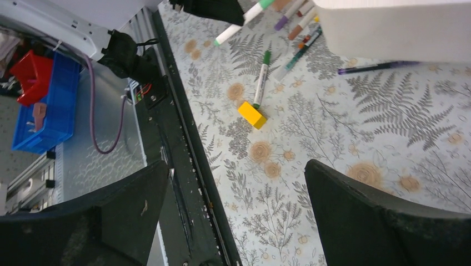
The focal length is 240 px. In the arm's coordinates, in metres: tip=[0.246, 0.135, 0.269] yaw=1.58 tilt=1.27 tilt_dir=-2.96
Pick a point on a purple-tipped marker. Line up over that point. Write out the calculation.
Purple-tipped marker: at (385, 66)
Going straight down, the gripper lands at: (320, 199)
Offset right in the image ≈ 0.123 m
Offset up in the image ≈ 0.197 m
Image right, in the arm's axes = (cos(yaw), sin(yaw)) = (cos(1.58), sin(1.58)) = (-0.009, 1.000)
Image up, in the arm's axes = (-sin(yaw), cos(yaw)) = (-1.000, -0.009)
Move = offset right · image right + offset up · image up = 0.123 · (-0.009, 1.000) + 0.197 · (-1.000, -0.009) = (-0.198, 0.121) m
New position = tip + move = (0.246, 0.135) + (-0.198, 0.121) = (0.048, 0.256) m
Distance to move = √((-0.198)² + 0.121²) = 0.232 m
Lined up already (within 0.02 m)? 0.232 ≥ 0.02, so no
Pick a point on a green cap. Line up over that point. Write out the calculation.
Green cap: at (267, 55)
Going straight down, the gripper lands at: (320, 199)
Offset right in the image ≈ -0.069 m
Offset up in the image ≈ 0.285 m
Image right, in the arm's axes = (cos(yaw), sin(yaw)) = (cos(1.58), sin(1.58)) = (-0.009, 1.000)
Image up, in the arm's axes = (-sin(yaw), cos(yaw)) = (-1.000, -0.009)
Move = offset right · image right + offset up · image up = -0.069 · (-0.009, 1.000) + 0.285 · (-1.000, -0.009) = (-0.284, -0.072) m
New position = tip + move = (0.246, 0.135) + (-0.284, -0.072) = (-0.038, 0.063) m
Distance to move = √((-0.284)² + (-0.072)²) = 0.293 m
Lined up already (within 0.02 m)? 0.293 ≥ 0.02, so no
